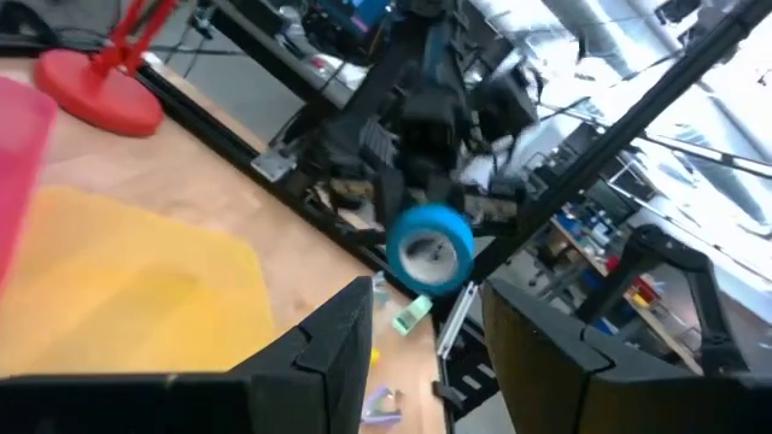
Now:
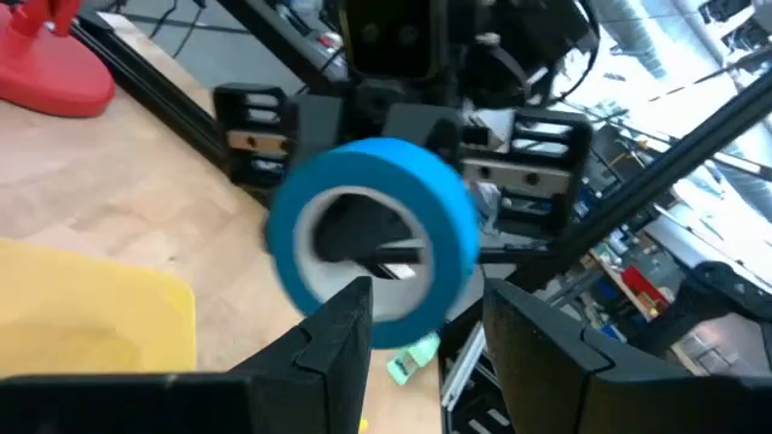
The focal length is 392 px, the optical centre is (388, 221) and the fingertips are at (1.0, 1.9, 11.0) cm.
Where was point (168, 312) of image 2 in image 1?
[240, 266]
